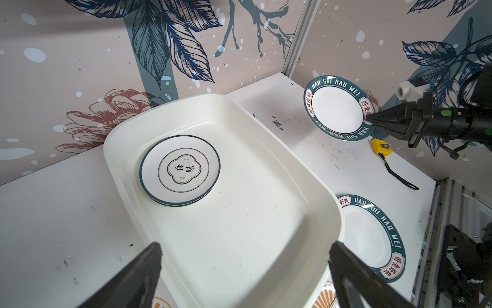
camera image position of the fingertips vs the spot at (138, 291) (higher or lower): higher
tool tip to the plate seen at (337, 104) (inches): 18
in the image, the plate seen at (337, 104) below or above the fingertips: above
